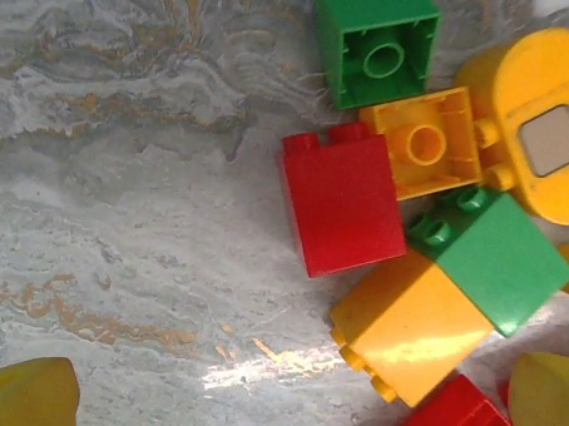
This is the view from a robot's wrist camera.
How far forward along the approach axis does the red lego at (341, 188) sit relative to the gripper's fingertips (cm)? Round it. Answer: That'd be 7 cm.
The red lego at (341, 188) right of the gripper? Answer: yep
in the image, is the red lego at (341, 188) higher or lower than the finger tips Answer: In the image, the red lego at (341, 188) appears higher than the finger tips.
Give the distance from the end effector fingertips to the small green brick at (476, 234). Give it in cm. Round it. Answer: About 9 cm from the small green brick at (476, 234).
